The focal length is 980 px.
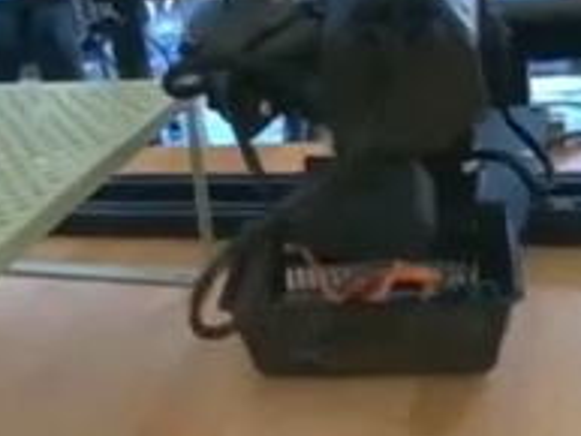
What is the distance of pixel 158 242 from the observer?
2.383ft

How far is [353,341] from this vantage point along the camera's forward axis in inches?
20.43

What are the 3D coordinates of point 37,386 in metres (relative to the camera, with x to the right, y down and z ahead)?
(-0.153, 0.101, 0.568)

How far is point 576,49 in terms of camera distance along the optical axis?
917 mm

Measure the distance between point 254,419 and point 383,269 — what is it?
0.110 m

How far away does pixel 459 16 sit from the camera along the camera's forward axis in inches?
14.64

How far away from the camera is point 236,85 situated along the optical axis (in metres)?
0.453

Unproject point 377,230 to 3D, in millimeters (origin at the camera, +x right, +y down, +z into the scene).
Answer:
(38, 7, 451)

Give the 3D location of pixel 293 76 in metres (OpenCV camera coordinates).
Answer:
(0.000, -0.061, 0.442)

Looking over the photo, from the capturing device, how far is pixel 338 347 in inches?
20.53

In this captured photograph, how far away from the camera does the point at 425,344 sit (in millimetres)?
515

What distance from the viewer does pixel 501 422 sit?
0.494 metres

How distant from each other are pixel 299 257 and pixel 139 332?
112mm

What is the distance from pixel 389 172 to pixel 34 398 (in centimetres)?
25.4

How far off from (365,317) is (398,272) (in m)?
0.044

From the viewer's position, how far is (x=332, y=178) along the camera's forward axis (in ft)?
1.470
